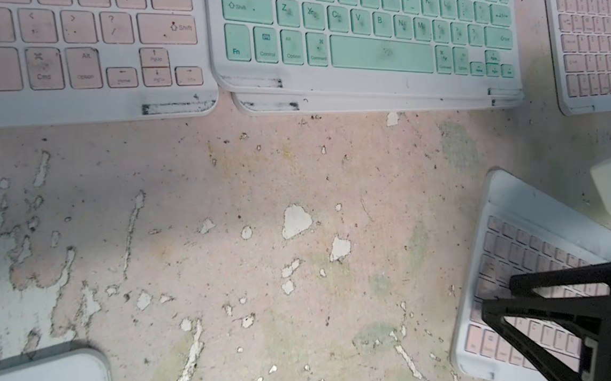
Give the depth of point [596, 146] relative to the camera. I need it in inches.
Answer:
~13.5 inches.
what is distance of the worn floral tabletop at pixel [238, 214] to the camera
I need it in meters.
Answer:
~0.202 meters.
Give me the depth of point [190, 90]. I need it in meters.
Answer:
~0.190 meters.
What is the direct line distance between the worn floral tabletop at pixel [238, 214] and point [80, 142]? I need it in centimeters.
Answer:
~8.4 centimeters.
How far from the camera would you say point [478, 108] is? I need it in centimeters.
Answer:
~28.1 centimeters.
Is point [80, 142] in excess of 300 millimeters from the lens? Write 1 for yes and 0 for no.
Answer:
0
